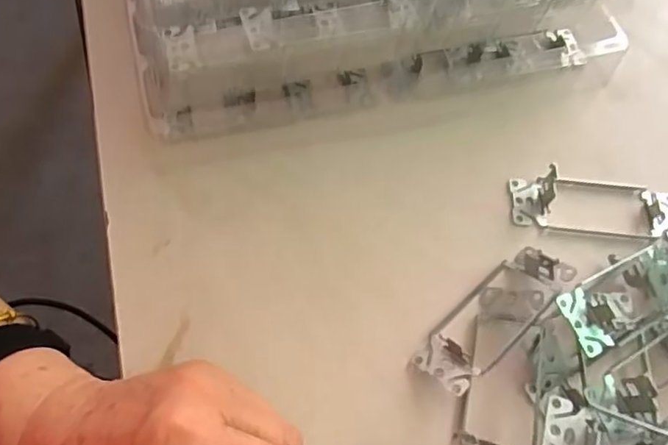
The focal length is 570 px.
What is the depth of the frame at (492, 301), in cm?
31.6
